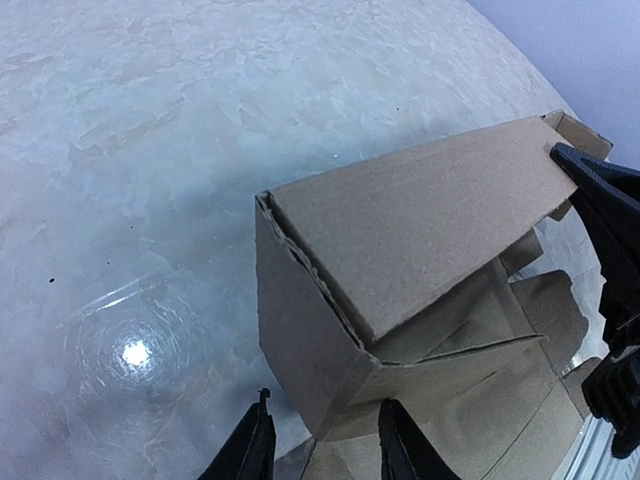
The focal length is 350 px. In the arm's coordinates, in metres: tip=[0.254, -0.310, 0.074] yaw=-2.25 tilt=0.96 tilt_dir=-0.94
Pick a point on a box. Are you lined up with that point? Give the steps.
Box: at (390, 252)
Where the gripper would land if lowered vertically: (276, 410)
Error right in the picture ≈ 0.009 m
Error up in the picture ≈ 0.042 m
Picture right, in the arm's axes = (cos(yaw), sin(yaw)) = (cos(-2.25), sin(-2.25)) = (-0.628, -0.778)
Picture up, in the arm's axes = (-sin(yaw), cos(yaw)) = (0.778, -0.628)
Move = error right × picture right + error up × picture up = 0.009 × (-0.628, -0.778) + 0.042 × (0.778, -0.628) = (0.027, -0.033) m
Goal = tip + move = (0.254, -0.310) + (0.027, -0.033) = (0.281, -0.343) m
Length of the move = √(0.027² + (-0.033)²) = 0.043 m
Lined up (within 0.02 m)? 0.043 ≥ 0.02, so no
